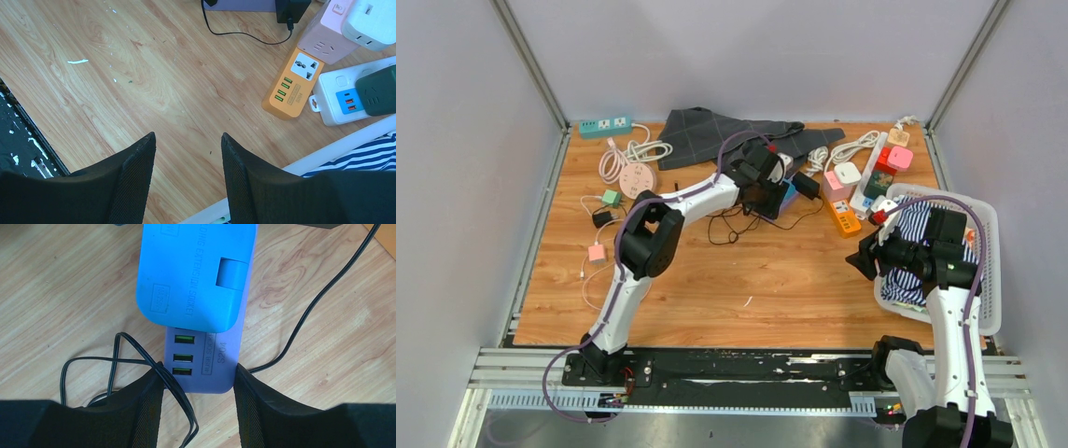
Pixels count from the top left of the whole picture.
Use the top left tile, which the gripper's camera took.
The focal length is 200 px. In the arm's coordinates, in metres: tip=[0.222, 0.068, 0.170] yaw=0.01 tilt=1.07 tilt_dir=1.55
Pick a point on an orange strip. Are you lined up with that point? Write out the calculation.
Orange strip: at (291, 84)
Spot straight below the gripper: (187, 144)
Offset right in the picture ≈ 0.151 m
Offset up in the picture ≈ 0.084 m
Picture right, in the arm's axes = (cos(yaw), sin(yaw)) = (cos(0.01), sin(0.01)) = (1.000, 0.010)
Picture up, in the arm's axes = (-sin(yaw), cos(yaw)) = (-0.010, 1.000)
Move = offset right × picture right + offset up × picture up = 0.151 × (1.000, 0.010) + 0.084 × (-0.010, 1.000) = (0.150, 0.086) m
New position = tip + move = (0.222, 0.068) + (0.150, 0.086) = (0.372, 0.154) m
Distance to move = √(0.150² + 0.086²) = 0.173 m
Lined up (within 0.02 m)? 0.173 ≥ 0.02, so no
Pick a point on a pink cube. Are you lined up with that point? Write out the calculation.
Pink cube: at (322, 39)
Spot straight below the gripper: (187, 144)
Offset right in the picture ≈ 0.176 m
Offset up in the picture ≈ 0.132 m
Picture right, in the arm's axes = (cos(yaw), sin(yaw)) = (cos(0.01), sin(0.01)) = (1.000, 0.010)
Picture up, in the arm's axes = (-sin(yaw), cos(yaw)) = (-0.010, 1.000)
Move = offset right × picture right + offset up × picture up = 0.176 × (1.000, 0.010) + 0.132 × (-0.010, 1.000) = (0.175, 0.134) m
New position = tip + move = (0.222, 0.068) + (0.175, 0.134) = (0.397, 0.202) m
Distance to move = √(0.175² + 0.134²) = 0.220 m
Lined up (within 0.02 m)? 0.220 ≥ 0.02, so no
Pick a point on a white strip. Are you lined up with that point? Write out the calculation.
White strip: at (336, 99)
Spot straight below the gripper: (187, 144)
Offset right in the picture ≈ 0.215 m
Offset up in the picture ≈ 0.062 m
Picture right, in the arm's axes = (cos(yaw), sin(yaw)) = (cos(0.01), sin(0.01)) = (1.000, 0.010)
Picture up, in the arm's axes = (-sin(yaw), cos(yaw)) = (-0.010, 1.000)
Move = offset right × picture right + offset up × picture up = 0.215 × (1.000, 0.010) + 0.062 × (-0.010, 1.000) = (0.214, 0.064) m
New position = tip + move = (0.222, 0.068) + (0.214, 0.064) = (0.436, 0.132) m
Distance to move = √(0.214² + 0.064²) = 0.223 m
Lined up (within 0.02 m)? 0.223 ≥ 0.02, so no
